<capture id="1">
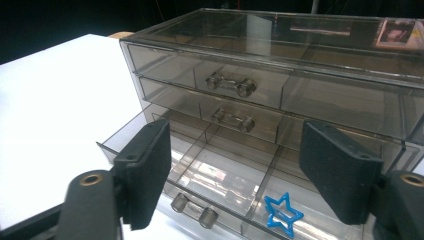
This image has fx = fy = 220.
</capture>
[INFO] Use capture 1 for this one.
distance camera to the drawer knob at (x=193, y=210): 15.6 centimetres
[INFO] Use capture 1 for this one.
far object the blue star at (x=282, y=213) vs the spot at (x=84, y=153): The spot at (x=84, y=153)
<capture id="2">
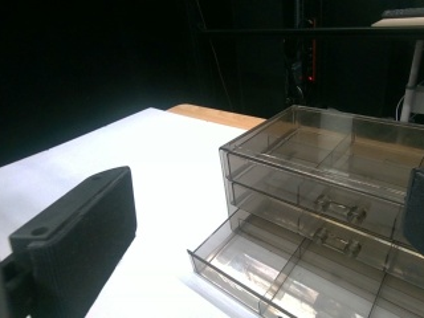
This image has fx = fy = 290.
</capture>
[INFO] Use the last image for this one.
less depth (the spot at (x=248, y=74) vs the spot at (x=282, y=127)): The spot at (x=282, y=127)
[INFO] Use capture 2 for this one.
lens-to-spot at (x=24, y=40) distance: 89.9 centimetres
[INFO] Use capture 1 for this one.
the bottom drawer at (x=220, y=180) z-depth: 19.2 centimetres
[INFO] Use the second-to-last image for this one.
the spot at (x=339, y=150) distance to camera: 7.4 centimetres
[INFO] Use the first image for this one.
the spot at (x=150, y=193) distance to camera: 7.1 centimetres
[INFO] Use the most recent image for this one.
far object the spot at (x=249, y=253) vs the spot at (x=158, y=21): The spot at (x=158, y=21)
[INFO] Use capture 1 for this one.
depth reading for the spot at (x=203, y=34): 27.7 centimetres
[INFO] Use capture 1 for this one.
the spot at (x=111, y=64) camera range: 42.5 centimetres
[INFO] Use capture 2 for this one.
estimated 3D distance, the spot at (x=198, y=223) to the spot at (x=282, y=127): 14.6 centimetres
